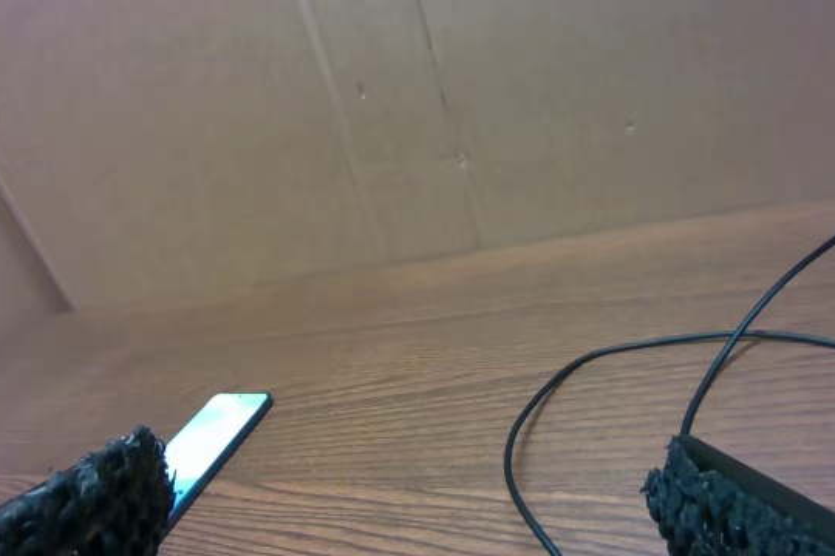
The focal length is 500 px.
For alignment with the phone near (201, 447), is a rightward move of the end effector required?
No.
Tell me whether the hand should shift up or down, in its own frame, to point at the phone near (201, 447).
down
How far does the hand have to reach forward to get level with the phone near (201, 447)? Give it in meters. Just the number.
0.257
